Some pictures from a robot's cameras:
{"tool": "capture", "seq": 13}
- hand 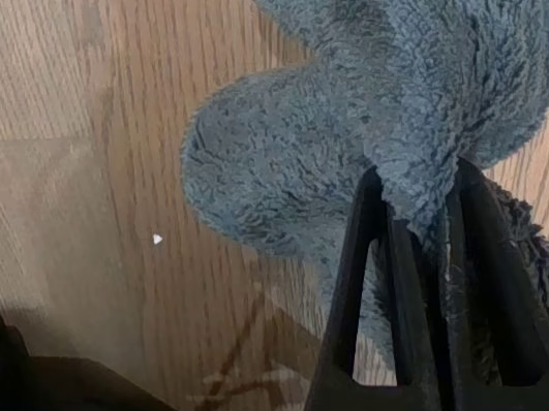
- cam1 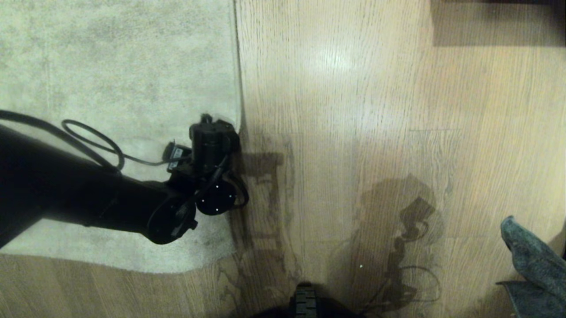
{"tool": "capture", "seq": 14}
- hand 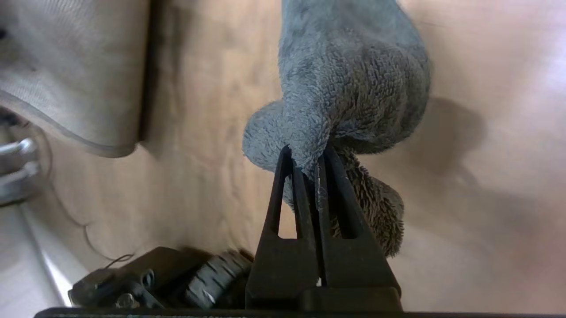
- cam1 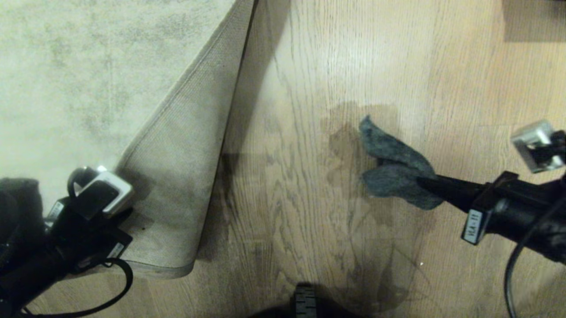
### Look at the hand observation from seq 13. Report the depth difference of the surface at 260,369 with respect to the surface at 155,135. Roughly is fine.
~3 in.

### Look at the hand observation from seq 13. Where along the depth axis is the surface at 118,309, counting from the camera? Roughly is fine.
~22 in.

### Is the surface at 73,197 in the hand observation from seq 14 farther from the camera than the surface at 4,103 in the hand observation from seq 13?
Yep.

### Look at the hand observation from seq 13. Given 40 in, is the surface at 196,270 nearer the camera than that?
Yep.

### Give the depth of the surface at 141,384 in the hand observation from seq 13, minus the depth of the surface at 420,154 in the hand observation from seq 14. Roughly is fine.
12 in.

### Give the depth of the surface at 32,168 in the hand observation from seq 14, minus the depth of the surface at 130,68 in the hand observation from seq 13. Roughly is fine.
31 in.

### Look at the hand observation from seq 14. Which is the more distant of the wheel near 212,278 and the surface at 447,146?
The wheel near 212,278.

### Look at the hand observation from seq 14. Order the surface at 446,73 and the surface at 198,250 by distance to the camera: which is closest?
The surface at 446,73.

